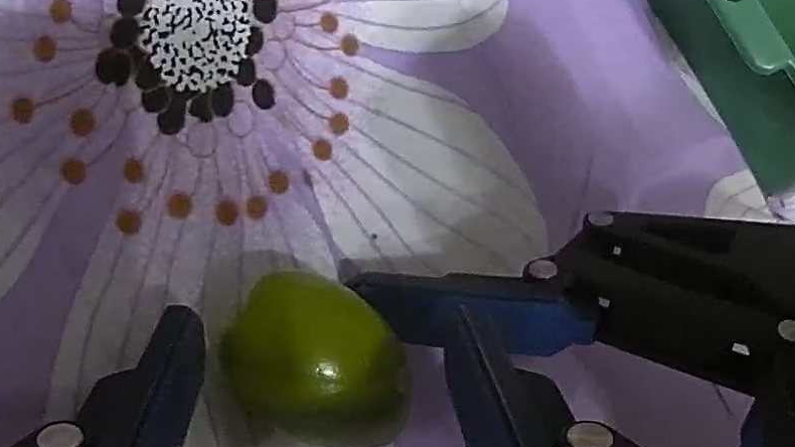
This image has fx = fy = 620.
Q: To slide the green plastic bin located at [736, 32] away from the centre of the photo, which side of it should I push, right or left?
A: Left
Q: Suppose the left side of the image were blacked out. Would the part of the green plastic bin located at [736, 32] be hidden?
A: No
